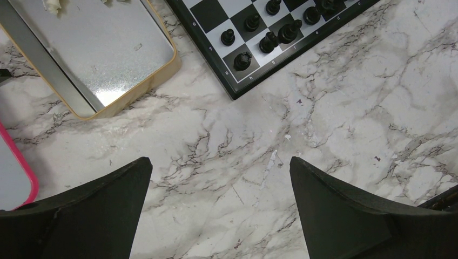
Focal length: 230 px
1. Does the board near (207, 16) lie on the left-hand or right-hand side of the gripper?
left
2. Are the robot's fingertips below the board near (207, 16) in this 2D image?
yes
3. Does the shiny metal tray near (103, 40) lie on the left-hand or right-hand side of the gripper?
left
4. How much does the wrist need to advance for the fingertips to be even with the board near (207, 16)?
18.1 centimetres
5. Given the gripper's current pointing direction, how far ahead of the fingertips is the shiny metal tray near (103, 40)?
16.4 centimetres
